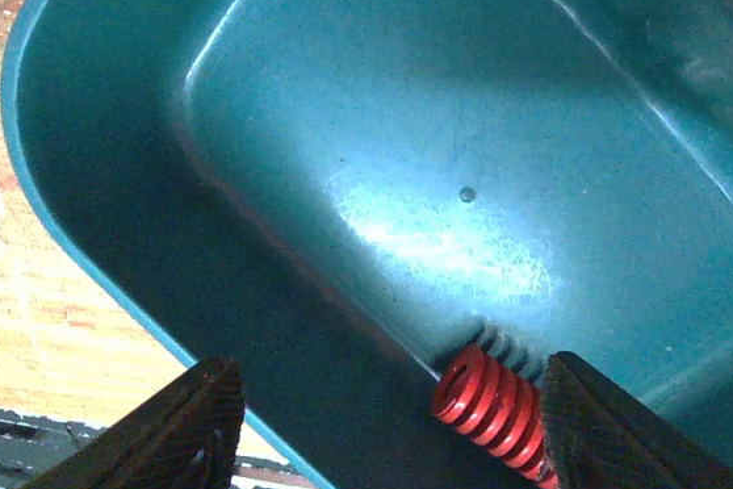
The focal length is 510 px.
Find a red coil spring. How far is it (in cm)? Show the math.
Location: (493, 406)
Edges: (488, 450), (532, 385)
Size in pixels = sqrt((532 - 488)^2 + (450 - 385)^2) = 78 px
Actual size: about 2.8 cm
Depth = focal length * actual size / size in pixels = 510 * 2.8 / 78 = 18.3 cm
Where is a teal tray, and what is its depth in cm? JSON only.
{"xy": [342, 130], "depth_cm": 18.4}
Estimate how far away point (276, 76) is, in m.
0.183
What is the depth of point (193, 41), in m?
0.180
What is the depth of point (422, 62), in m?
0.172
